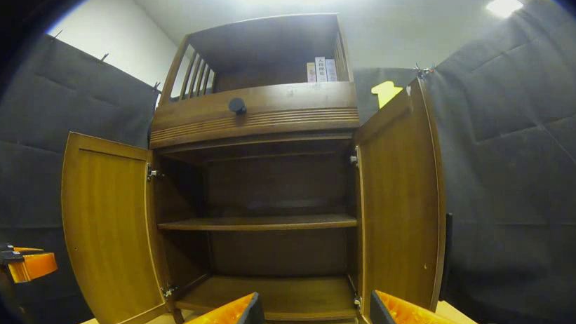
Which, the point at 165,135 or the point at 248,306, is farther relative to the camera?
the point at 165,135

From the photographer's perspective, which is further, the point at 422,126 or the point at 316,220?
the point at 316,220

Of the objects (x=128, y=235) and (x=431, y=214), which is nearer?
(x=431, y=214)

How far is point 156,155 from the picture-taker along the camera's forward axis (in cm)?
53.5

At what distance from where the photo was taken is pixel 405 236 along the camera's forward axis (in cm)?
26.7

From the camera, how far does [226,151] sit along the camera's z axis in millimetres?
651

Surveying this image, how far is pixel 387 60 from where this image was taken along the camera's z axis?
1.486 m

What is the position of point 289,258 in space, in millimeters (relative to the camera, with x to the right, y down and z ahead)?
(-2, 419, 795)

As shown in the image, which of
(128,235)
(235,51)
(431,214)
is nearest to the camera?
(431,214)

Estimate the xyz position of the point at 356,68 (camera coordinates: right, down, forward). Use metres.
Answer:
(0.483, -0.820, 1.513)

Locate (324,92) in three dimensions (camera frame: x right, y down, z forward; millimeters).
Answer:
(88, -206, 549)

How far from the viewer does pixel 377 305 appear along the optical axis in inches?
3.98

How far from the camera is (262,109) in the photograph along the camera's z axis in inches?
21.19

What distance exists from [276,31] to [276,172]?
63.4cm

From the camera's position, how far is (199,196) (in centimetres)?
78.0

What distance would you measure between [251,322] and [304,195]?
0.725m

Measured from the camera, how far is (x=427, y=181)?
219 mm

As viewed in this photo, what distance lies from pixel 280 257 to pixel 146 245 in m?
0.514

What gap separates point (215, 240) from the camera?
80.4 centimetres

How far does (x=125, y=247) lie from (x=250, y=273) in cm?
53.1

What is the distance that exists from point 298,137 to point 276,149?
0.424 feet

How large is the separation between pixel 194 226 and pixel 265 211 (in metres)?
0.354

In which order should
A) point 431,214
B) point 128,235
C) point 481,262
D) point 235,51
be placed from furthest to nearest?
point 235,51 > point 481,262 > point 128,235 > point 431,214
